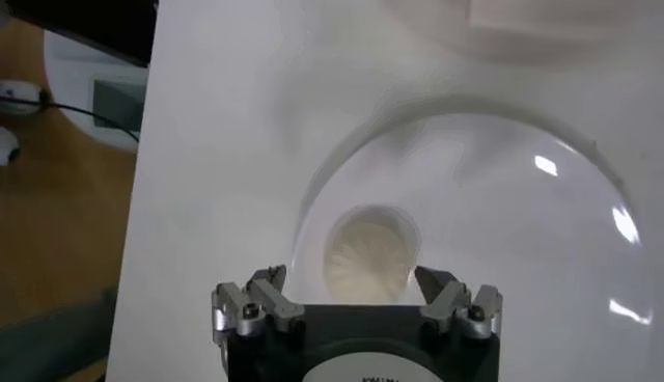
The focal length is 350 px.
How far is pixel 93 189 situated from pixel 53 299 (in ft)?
1.28

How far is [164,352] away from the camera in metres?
0.34

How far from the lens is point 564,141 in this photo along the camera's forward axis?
32.4cm

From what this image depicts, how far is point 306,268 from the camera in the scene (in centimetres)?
32.3

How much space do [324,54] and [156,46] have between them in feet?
0.57

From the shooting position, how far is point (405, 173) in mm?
323

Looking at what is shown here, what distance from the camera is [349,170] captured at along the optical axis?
1.039ft

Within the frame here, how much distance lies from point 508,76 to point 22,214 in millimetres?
1478

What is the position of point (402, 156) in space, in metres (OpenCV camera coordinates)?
(0.061, -0.036, 0.318)

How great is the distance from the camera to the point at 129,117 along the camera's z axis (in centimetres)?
90.7

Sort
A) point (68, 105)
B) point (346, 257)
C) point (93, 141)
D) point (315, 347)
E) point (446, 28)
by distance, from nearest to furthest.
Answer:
point (315, 347), point (346, 257), point (446, 28), point (68, 105), point (93, 141)

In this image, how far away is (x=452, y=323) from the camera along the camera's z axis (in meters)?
0.15

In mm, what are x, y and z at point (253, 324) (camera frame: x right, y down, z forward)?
(-34, 54, 142)

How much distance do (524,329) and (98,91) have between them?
1083 millimetres

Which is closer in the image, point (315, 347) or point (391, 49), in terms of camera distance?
point (315, 347)

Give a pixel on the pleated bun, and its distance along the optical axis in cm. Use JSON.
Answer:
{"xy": [371, 256], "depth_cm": 29.0}

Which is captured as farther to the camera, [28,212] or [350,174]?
[28,212]

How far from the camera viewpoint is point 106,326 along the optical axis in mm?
846
